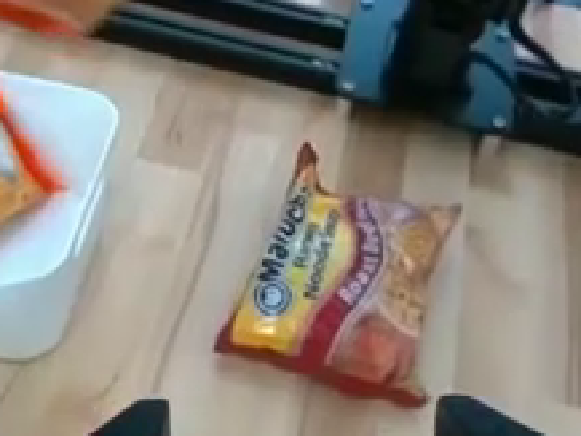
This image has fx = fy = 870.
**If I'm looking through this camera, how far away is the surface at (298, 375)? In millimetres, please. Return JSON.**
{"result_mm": 479}

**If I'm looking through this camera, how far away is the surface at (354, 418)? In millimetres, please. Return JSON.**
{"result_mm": 466}

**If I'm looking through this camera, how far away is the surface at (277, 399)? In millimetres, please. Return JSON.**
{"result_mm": 466}

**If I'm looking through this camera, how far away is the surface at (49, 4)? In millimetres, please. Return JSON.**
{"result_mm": 268}

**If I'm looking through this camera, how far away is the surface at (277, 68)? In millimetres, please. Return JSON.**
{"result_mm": 638}

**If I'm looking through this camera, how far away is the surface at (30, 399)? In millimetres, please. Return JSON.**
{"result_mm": 439}

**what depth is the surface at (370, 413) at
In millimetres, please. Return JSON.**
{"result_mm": 471}

